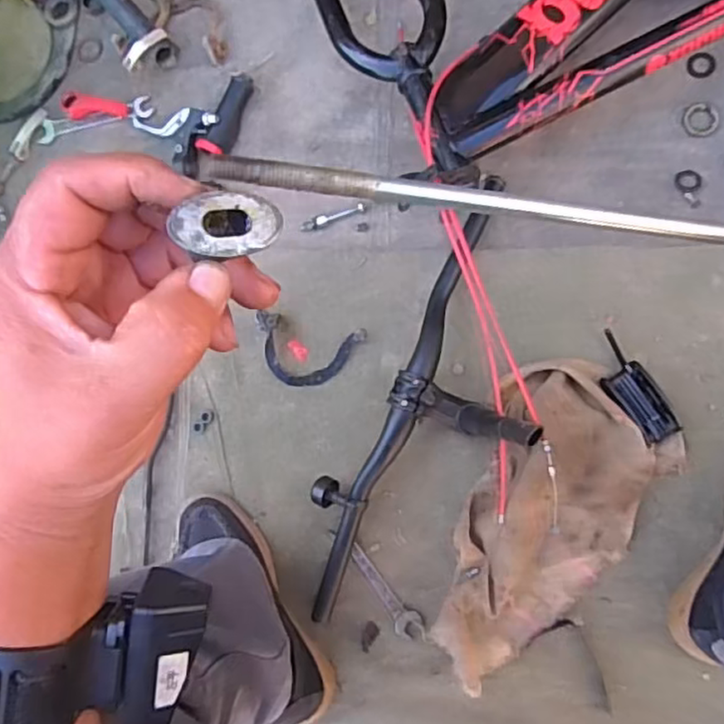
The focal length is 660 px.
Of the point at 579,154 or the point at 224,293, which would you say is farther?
the point at 579,154

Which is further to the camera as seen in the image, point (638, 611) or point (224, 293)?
point (638, 611)

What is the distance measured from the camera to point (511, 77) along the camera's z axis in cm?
69.0

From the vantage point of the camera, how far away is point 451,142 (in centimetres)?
68.0

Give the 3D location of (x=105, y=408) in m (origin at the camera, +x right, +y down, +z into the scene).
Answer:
(-0.080, 0.015, 0.203)

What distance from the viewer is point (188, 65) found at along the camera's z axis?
805mm

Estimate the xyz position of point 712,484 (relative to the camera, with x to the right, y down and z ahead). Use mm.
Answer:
(371, 130, 715)

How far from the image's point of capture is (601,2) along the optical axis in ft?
2.259

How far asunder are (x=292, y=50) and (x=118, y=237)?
0.656 metres

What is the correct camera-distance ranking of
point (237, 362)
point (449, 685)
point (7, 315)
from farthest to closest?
point (237, 362) > point (449, 685) > point (7, 315)

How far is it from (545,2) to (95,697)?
73.0cm

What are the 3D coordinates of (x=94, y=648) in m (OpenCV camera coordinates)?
(-0.106, 0.113, 0.258)

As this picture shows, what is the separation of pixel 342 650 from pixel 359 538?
121mm

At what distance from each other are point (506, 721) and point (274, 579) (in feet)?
0.939

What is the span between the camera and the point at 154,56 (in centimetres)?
76.9

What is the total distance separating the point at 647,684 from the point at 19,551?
692 millimetres

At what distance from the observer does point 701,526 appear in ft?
2.347

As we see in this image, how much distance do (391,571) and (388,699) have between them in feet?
0.436

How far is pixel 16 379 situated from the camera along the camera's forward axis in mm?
208

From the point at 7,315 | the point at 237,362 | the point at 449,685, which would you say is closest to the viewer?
the point at 7,315

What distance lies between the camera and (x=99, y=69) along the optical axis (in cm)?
82.3

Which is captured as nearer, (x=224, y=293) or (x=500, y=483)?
(x=224, y=293)

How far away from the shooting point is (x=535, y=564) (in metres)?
0.696
